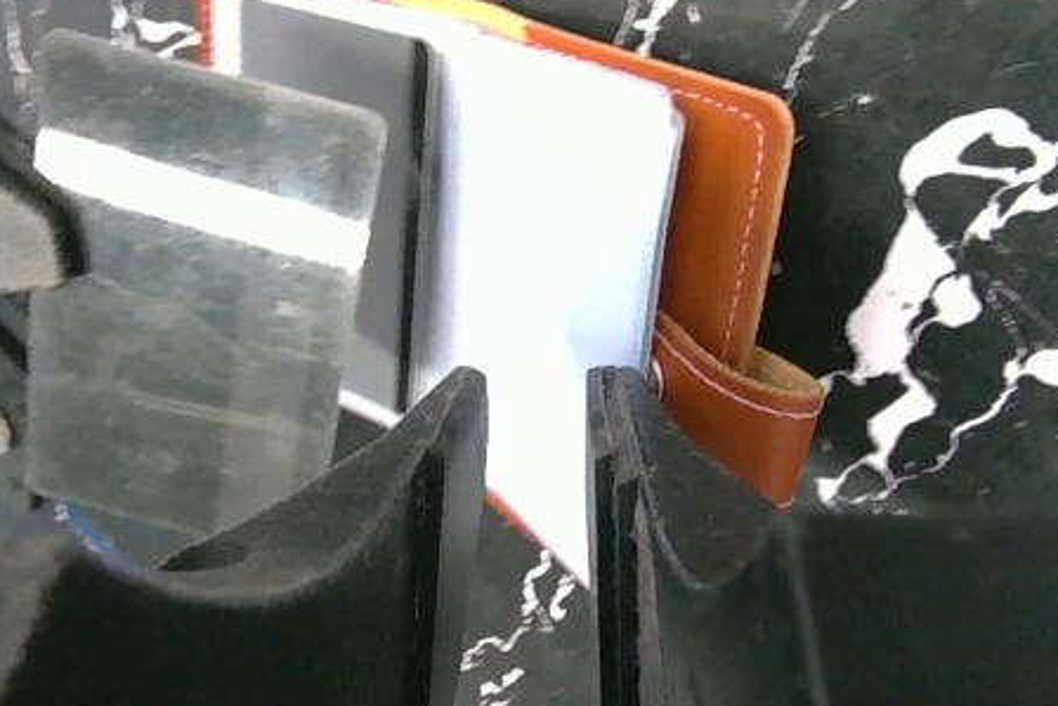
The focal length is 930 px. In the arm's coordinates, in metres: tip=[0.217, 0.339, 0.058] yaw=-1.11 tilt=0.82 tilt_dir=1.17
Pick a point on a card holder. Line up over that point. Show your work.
Card holder: at (749, 404)
Going straight down, the gripper lands at: (586, 353)
Gap right in the image: about 0.033 m
Gap up in the image: about 0.001 m
Image right, in the arm's axes = (cos(yaw), sin(yaw)) = (cos(-1.11), sin(-1.11)) = (0.445, -0.896)
Image up, in the arm's axes = (-sin(yaw), cos(yaw)) = (0.896, 0.445)
Move = gap right * image right + gap up * image up = 0.033 * (0.445, -0.896) + 0.001 * (0.896, 0.445) = (0.016, -0.029) m
Goal = tip + move = (0.217, 0.339) + (0.016, -0.029) = (0.233, 0.310) m
Length of the move = sqrt(0.016^2 + (-0.029)^2) = 0.033 m
Lined up before the move (within 0.02 m)? 0.033 >= 0.02, so no
